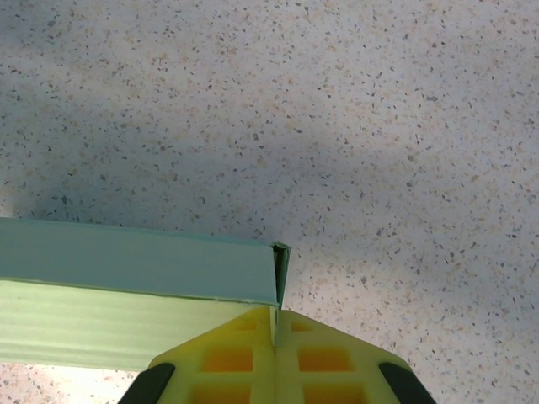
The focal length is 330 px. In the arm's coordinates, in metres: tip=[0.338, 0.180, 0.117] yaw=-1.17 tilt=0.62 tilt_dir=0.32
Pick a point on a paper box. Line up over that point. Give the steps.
Paper box: at (127, 287)
Going straight down, the gripper lands at: (264, 290)
Error right in the picture: about -0.039 m
Error up in the picture: about 0.012 m
Picture right, in the arm's axes = (cos(yaw), sin(yaw)) = (cos(-1.17), sin(-1.17)) = (0.390, -0.921)
Picture up, in the arm's axes = (-sin(yaw), cos(yaw)) = (0.921, 0.390)
Move = error right * picture right + error up * picture up = -0.039 * (0.390, -0.921) + 0.012 * (0.921, 0.390) = (-0.004, 0.041) m
Target = tip + move = (0.338, 0.180) + (-0.004, 0.041) = (0.334, 0.221) m
Distance to move = sqrt((-0.004)^2 + 0.041^2) = 0.041 m
Lined up before the move (within 0.02 m)? 0.041 >= 0.02, so no
